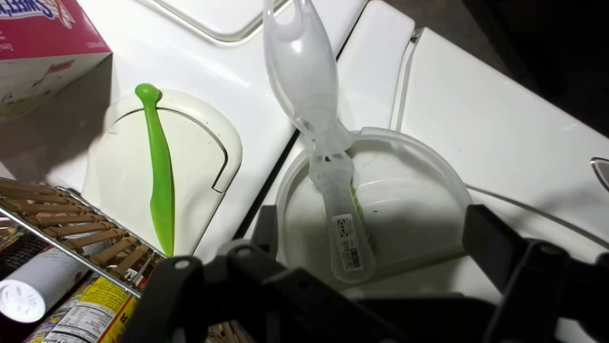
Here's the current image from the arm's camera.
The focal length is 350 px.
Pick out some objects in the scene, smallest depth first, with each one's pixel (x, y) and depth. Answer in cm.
- clear plastic brush: [300, 64]; 19.9 cm
- pink cardboard box: [45, 45]; 23.9 cm
- wire wicker basket: [62, 218]; 28.9 cm
- green plastic knife: [162, 199]; 33.4 cm
- white washing machine: [518, 155]; 36.9 cm

